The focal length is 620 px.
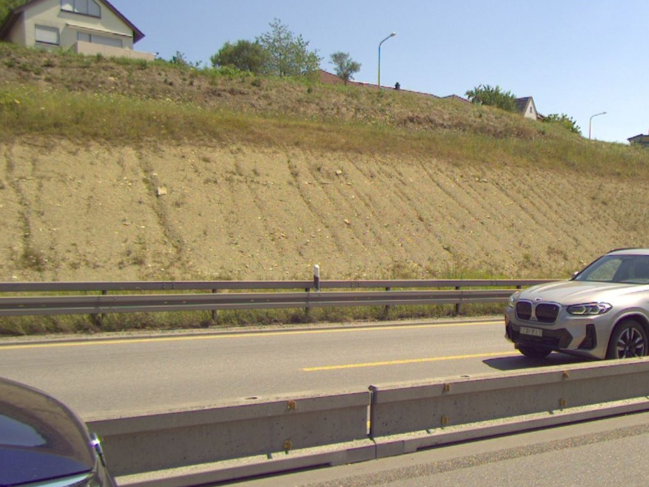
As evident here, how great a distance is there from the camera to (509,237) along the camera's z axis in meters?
23.1

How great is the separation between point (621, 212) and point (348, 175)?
566 inches

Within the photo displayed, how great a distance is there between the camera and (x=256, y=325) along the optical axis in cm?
1203

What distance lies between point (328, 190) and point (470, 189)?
711cm

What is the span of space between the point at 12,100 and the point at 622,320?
65.2ft

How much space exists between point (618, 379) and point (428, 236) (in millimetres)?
15650

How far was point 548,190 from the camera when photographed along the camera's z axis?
28.5m

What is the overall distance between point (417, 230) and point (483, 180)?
698 cm

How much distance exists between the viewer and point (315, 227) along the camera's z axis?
65.4ft

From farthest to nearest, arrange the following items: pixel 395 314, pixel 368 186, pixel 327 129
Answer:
1. pixel 327 129
2. pixel 368 186
3. pixel 395 314

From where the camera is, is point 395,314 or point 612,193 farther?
point 612,193

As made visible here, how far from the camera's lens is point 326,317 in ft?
43.3

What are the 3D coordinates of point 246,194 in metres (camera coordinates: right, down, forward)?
(-2.49, -1.53, 20.66)

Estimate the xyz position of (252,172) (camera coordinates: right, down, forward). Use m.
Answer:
(-2.45, -2.35, 21.97)

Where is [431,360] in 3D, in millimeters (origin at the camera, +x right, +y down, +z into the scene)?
(1485, 1545, 8490)

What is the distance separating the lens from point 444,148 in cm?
2889

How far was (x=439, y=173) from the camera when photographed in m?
26.5

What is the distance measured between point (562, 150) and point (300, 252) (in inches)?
828

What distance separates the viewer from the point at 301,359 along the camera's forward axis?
8.74 m

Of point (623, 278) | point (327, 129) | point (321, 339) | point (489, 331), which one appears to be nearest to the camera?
point (623, 278)

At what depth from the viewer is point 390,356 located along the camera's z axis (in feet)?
29.0

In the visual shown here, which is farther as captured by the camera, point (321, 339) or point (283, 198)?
point (283, 198)

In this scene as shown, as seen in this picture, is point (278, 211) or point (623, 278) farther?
point (278, 211)
